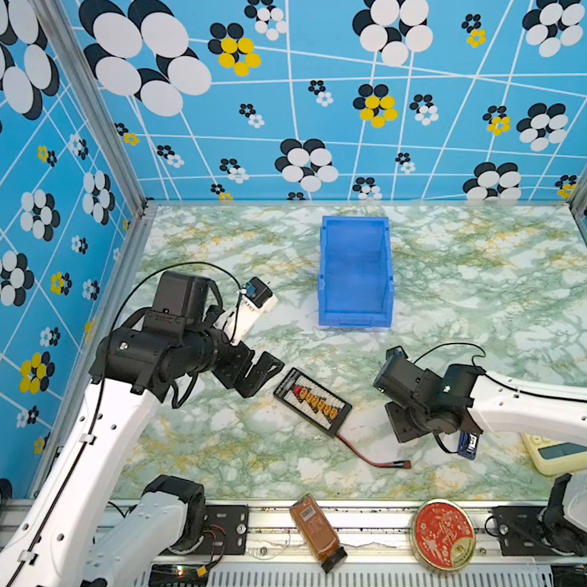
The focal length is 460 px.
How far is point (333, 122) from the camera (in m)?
1.089
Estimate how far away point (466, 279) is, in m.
1.071
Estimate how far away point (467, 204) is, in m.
1.238
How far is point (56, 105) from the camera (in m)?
0.917
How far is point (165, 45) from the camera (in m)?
0.947
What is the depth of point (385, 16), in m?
0.896
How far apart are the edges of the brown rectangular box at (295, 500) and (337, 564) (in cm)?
10.8
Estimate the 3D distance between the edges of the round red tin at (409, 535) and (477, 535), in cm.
10.5
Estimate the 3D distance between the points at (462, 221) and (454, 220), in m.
0.022
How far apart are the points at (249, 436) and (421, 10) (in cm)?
87.6
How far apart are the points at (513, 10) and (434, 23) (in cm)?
15.0
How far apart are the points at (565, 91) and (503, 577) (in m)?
0.939
